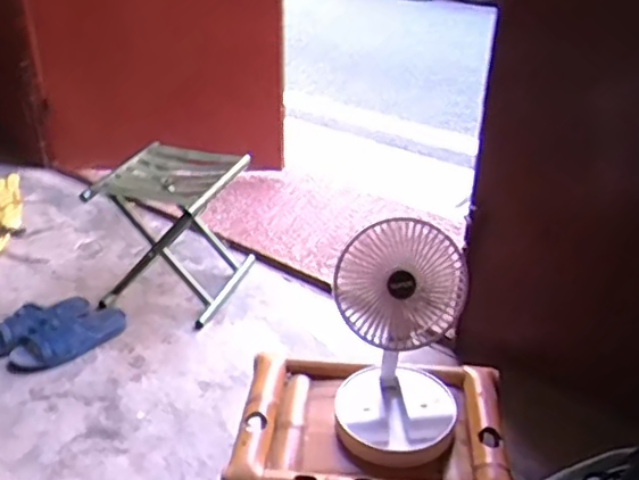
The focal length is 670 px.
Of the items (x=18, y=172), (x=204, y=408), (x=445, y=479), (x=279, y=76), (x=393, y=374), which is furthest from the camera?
(x=18, y=172)

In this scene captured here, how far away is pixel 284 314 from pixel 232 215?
1.652 ft

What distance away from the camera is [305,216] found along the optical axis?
2.06 metres

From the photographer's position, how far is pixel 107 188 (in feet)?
4.93

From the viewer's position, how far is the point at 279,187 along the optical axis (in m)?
2.23

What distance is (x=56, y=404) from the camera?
129.6cm

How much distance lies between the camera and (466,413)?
932mm

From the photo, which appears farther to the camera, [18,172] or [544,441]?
[18,172]

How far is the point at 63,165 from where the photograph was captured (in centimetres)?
231.3

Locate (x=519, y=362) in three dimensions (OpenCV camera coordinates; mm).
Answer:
(432, 265, 1455)

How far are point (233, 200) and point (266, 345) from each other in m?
0.78

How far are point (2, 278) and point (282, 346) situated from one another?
2.572 feet

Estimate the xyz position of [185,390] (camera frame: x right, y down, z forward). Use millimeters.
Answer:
(-266, 300, 1336)

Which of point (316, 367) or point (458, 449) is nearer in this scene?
point (458, 449)

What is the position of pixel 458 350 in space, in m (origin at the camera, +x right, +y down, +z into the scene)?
(0.309, 0.246, 1.493)

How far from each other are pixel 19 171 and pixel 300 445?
1.80 meters

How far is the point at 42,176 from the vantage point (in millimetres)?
2286

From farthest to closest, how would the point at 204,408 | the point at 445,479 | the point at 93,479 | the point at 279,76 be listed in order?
the point at 279,76, the point at 204,408, the point at 93,479, the point at 445,479

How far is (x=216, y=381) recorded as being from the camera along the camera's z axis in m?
1.36

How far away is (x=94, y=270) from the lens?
1.71 metres

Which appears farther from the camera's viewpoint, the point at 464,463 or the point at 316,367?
the point at 316,367

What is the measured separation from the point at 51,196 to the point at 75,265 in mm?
554

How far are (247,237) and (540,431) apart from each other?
0.97 m
